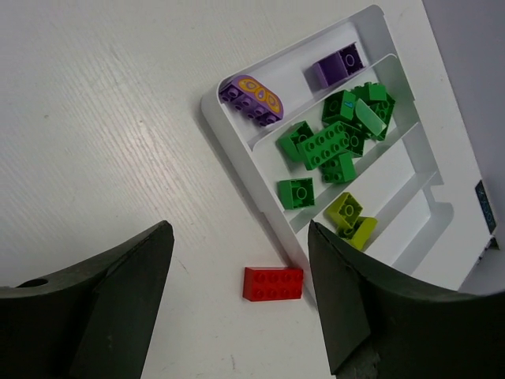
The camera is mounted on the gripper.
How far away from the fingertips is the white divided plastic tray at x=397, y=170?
about 376mm
